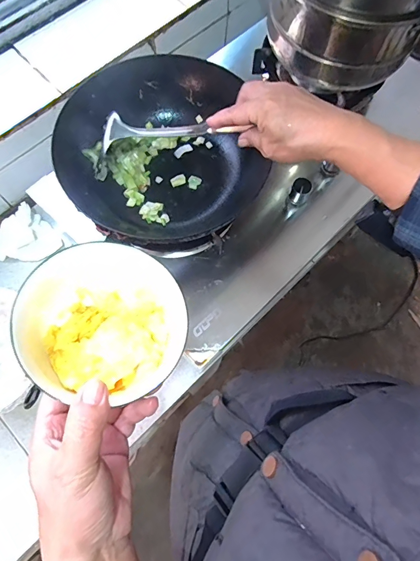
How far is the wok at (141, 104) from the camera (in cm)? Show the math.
Endpoints: (52, 162), (271, 162)
Real span ≈ 32.5 cm
Apparent span = 271 - 52 = 219 px
Focal length ≈ 370 px
Distance = focal length * real span / apparent span = 370 * 32.5 / 219 = 54.9 cm
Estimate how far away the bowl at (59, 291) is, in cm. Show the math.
Endpoints: (10, 323), (187, 323)
Real span ≈ 14.6 cm
Apparent span = 187 - 10 = 177 px
Distance = focal length * real span / apparent span = 370 * 14.6 / 177 = 30.5 cm
